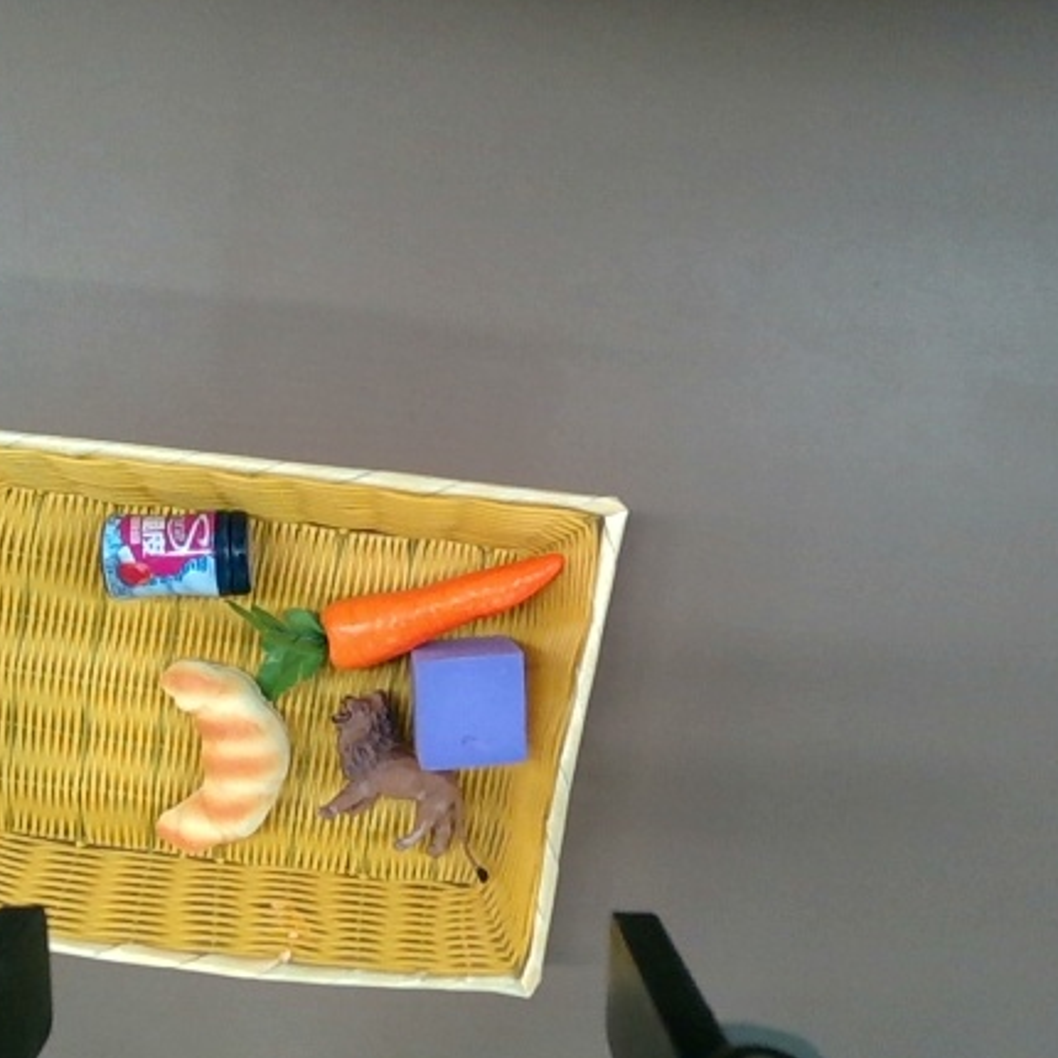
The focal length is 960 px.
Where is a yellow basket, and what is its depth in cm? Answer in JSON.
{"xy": [33, 749], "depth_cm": 57.9}
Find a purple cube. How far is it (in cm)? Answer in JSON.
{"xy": [471, 682], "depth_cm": 52.1}
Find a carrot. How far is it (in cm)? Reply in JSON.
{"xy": [365, 631], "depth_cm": 53.6}
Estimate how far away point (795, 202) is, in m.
0.540
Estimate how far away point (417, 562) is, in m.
0.566
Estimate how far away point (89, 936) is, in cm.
53.0
